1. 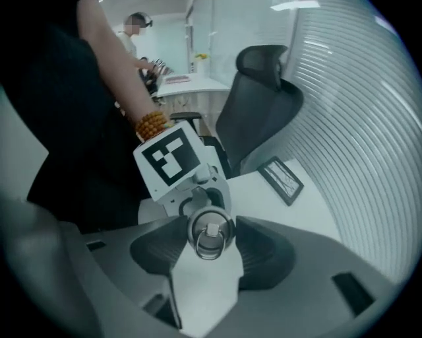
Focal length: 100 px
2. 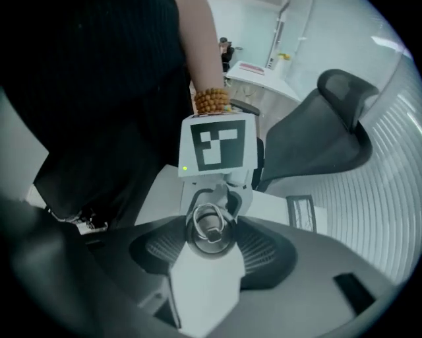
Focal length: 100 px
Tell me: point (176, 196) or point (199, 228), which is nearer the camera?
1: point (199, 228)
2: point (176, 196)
1
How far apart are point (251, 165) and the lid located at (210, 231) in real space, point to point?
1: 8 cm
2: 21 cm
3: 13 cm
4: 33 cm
1
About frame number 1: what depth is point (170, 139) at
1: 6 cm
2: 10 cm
2
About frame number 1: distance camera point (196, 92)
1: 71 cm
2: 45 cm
1
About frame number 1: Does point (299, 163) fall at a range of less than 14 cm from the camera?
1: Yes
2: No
2
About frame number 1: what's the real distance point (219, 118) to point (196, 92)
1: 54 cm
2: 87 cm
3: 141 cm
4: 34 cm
4
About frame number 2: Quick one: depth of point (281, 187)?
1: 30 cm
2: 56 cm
2
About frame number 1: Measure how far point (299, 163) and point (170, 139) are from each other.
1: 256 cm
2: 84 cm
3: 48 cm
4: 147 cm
3
